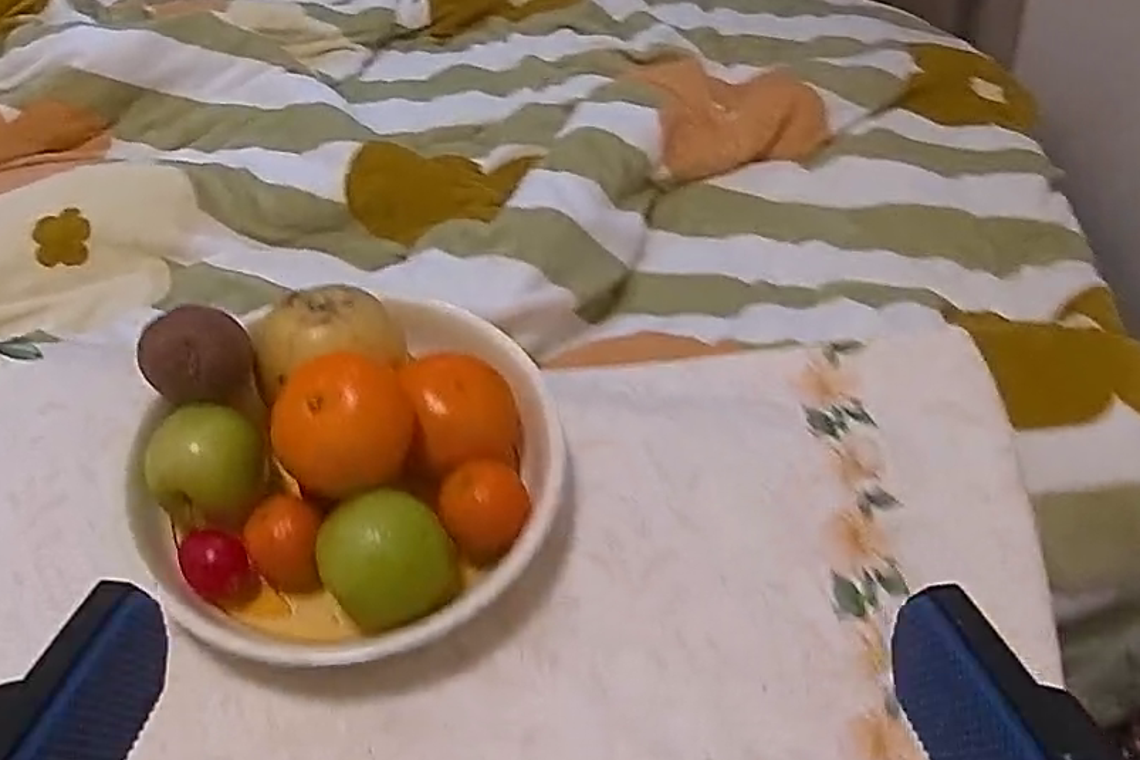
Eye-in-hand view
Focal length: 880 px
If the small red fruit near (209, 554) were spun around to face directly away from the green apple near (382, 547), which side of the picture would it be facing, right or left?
left
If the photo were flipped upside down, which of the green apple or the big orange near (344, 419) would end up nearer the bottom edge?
the big orange
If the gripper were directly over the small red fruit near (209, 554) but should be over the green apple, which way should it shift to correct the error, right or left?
right
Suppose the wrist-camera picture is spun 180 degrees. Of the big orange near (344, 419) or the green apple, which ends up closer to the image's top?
the green apple
